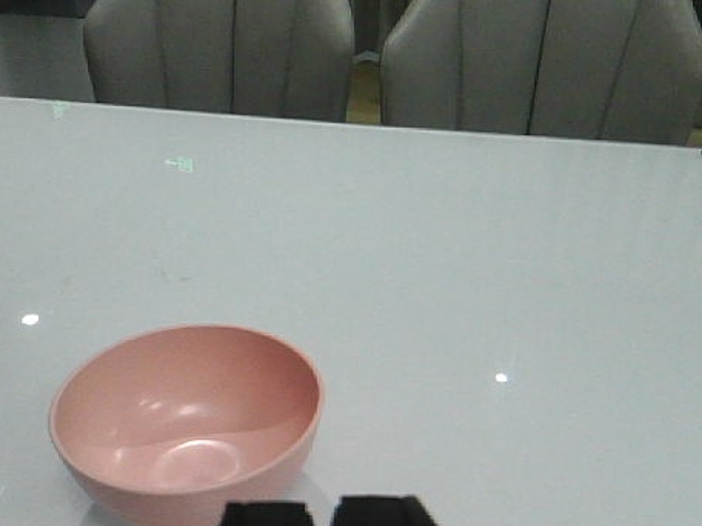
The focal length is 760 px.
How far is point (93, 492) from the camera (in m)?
0.353
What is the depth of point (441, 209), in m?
0.712
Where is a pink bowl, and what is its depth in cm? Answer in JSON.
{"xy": [188, 420], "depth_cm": 43.5}
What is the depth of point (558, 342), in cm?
53.1
